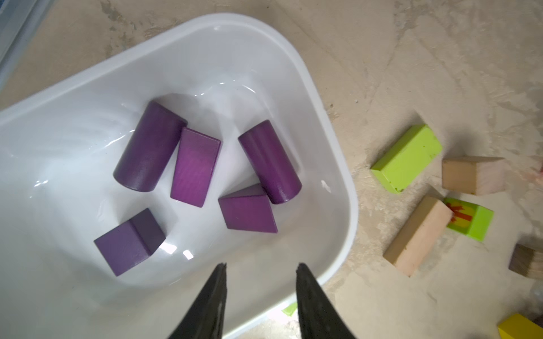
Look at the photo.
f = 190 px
[INFO] camera-nearest of the green cube @ x=417, y=147 and the purple brick @ x=198, y=146: the purple brick
